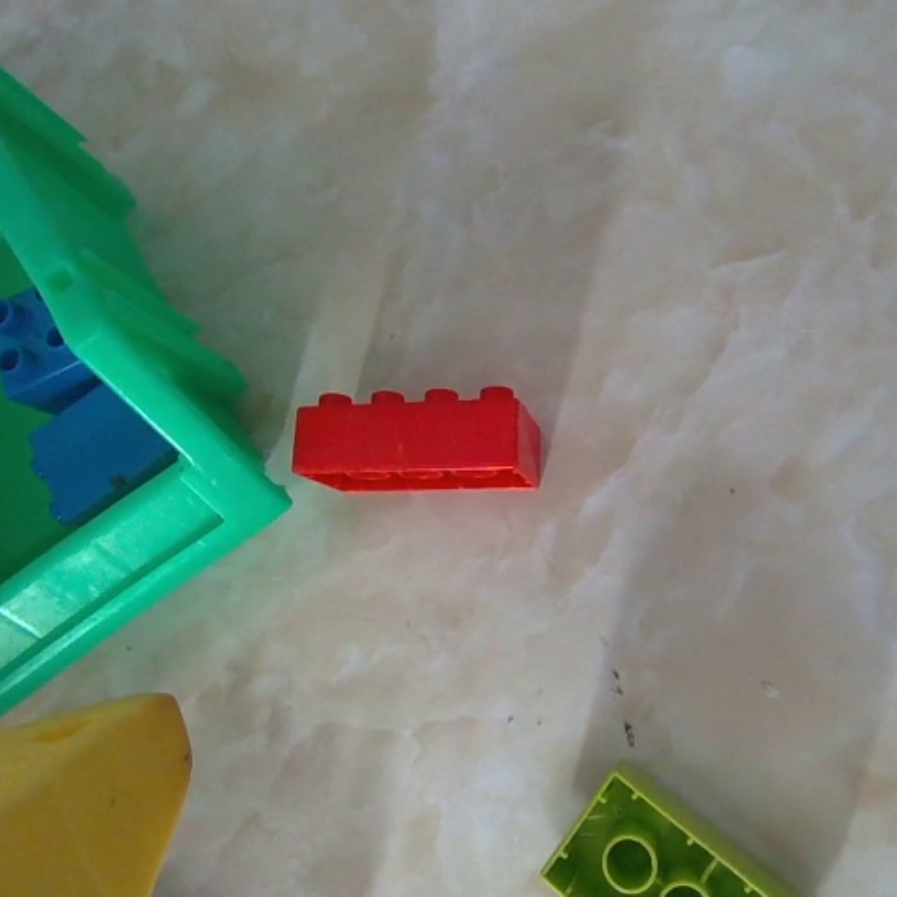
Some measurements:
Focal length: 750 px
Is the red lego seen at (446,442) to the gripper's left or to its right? Left.
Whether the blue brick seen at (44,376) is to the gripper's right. No.
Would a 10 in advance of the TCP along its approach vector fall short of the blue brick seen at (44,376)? No.
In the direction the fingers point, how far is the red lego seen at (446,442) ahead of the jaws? 11.1 cm.
